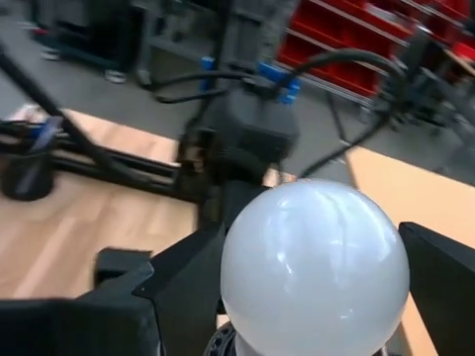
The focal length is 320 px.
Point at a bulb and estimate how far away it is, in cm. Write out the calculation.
Position in the image: (315, 263)
Opposite edges: (222, 267), (407, 267)
Size in the image = 407 - 222 = 185 px
Real size ~ 5.3 cm
Depth = focal length * real size / size in the image = 320 * 5.3 / 185 = 9.2 cm
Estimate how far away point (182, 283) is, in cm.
7.0
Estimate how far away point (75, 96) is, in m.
1.786
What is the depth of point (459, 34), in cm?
310.7
